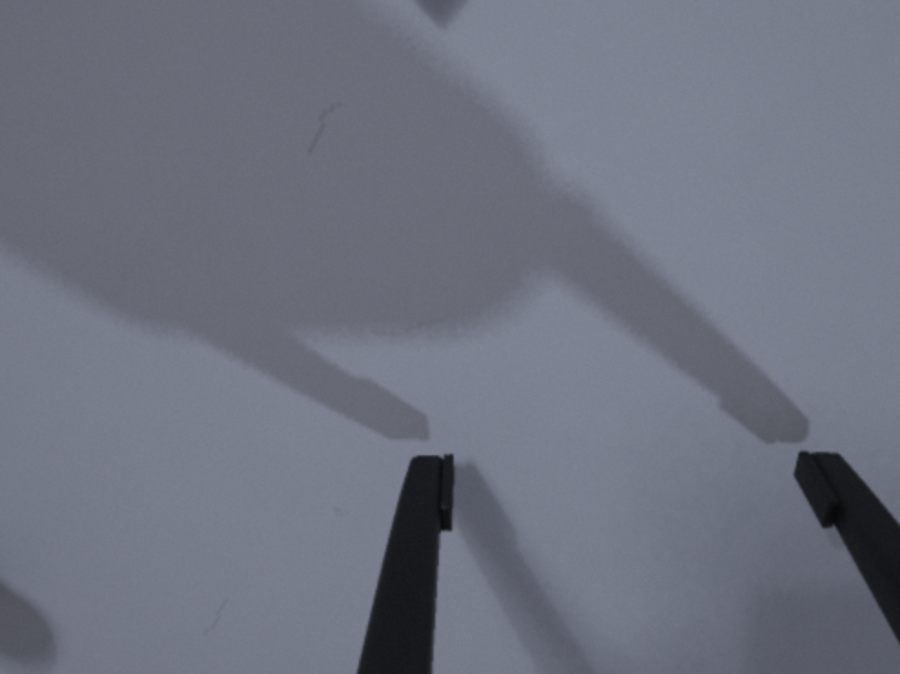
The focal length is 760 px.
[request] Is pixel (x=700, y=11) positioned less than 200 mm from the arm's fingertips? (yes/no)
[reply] yes
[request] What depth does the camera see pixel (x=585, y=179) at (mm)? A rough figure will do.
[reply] 135 mm, roughly.
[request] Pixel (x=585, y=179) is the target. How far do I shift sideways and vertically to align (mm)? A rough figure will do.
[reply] I'd say 11 mm to the left and 59 mm up.
